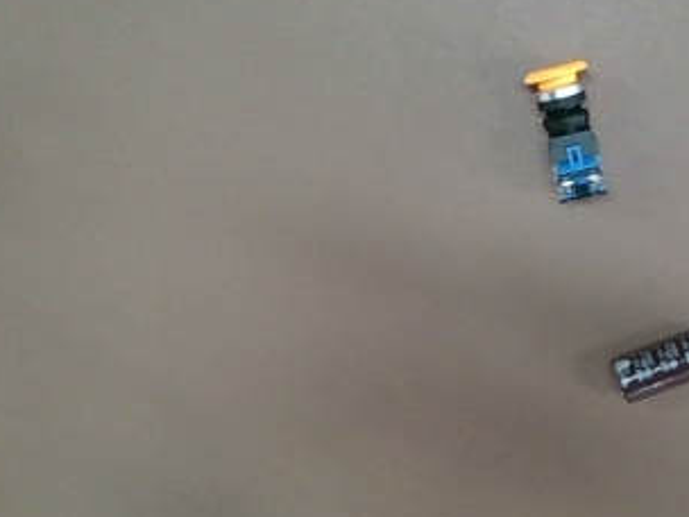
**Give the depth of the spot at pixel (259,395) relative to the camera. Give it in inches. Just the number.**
24.3

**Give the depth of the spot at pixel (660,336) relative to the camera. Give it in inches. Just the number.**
21.4

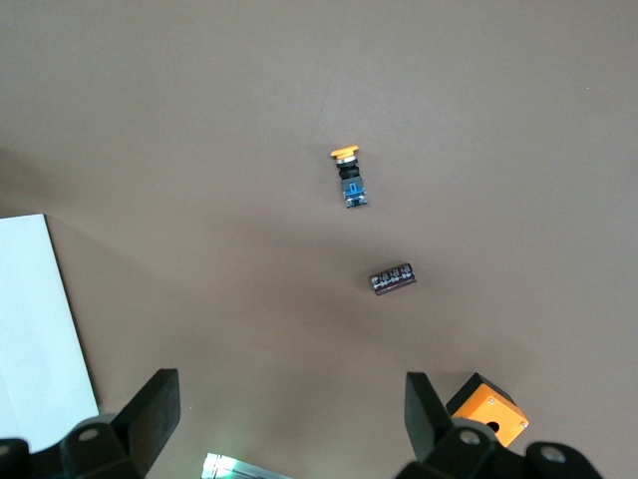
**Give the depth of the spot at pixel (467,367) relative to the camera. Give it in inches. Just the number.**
23.4

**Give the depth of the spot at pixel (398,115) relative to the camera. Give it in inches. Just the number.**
20.9

